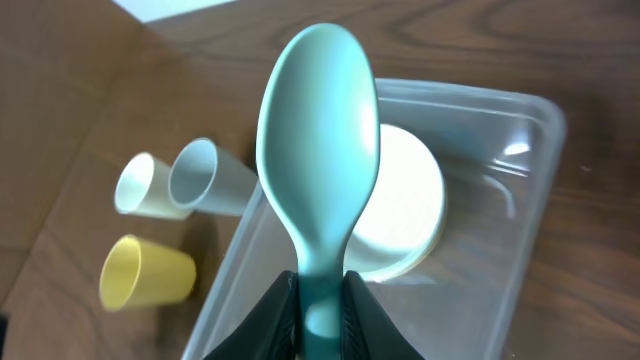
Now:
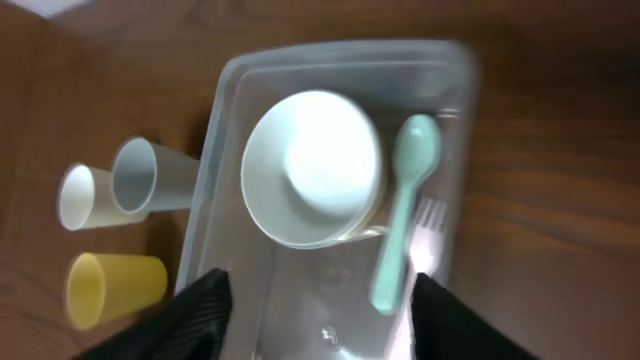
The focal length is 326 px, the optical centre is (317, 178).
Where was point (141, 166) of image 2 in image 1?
[201, 166]
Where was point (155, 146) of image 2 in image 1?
[219, 150]
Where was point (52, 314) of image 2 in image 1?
[80, 289]
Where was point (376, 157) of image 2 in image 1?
[442, 202]
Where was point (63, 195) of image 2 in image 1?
[122, 178]
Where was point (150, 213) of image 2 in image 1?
[193, 212]
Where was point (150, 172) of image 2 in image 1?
[209, 173]
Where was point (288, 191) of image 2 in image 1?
hidden
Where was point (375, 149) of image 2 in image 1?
[442, 193]
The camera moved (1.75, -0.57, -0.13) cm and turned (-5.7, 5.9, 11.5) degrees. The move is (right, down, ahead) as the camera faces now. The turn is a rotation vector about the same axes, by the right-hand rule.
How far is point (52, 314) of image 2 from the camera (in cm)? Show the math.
In image 1: (80, 289)
Lens distortion: small
Corrected for the turn = (80, 289) rotated by (5.7, -5.9, -11.5) degrees = (61, 311)
Parallax in x = 61 − 52 = 9 px, too small to triangulate
Depth ≈ 53.8 cm
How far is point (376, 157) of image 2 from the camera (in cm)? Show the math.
In image 1: (442, 202)
Lens distortion: small
Corrected for the turn = (442, 202) rotated by (5.7, -5.9, -11.5) degrees = (404, 148)
Parallax in x = 404 − 376 = 28 px
Pixels from centre = 404 − 317 = 87 px
Depth = (focal length × move right − pixels from centre × move ahead) / parallax = (326 × 1.75 − 87 × (-0.13)) / 28 = (570.5 − (-11.31)) / 28 = 581.81 / 28 = 20.8 cm
